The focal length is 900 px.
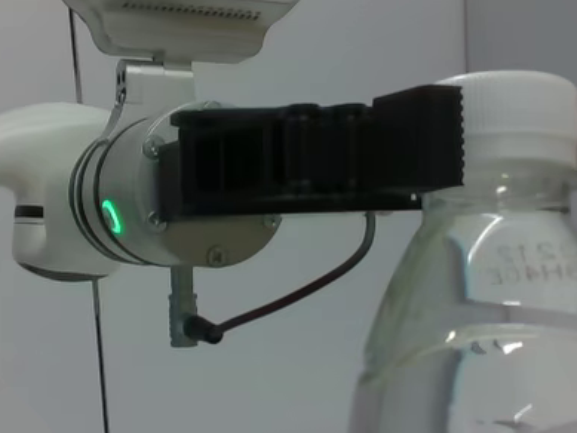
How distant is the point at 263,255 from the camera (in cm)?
81.4

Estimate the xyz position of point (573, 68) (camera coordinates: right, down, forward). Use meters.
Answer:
(0.219, -0.114, 0.705)

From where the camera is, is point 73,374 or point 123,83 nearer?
point 123,83

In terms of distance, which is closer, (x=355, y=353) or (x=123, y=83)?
(x=123, y=83)

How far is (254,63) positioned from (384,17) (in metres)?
0.13

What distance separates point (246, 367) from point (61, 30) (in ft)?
1.11

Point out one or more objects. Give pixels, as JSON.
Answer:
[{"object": "bottle", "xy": [518, 375]}]

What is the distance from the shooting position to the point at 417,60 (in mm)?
841

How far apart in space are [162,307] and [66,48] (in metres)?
0.24

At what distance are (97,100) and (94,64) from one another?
30mm

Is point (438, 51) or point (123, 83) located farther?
point (438, 51)

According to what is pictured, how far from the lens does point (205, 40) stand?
33.4cm

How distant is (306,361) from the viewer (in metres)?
0.84

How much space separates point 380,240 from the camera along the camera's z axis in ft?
2.80

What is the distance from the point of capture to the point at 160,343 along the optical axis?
797mm

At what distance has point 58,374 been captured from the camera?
0.77 m

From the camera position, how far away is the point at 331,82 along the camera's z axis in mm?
819

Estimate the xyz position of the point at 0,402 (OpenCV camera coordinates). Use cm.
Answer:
(-24.4, 15.8, 75.6)
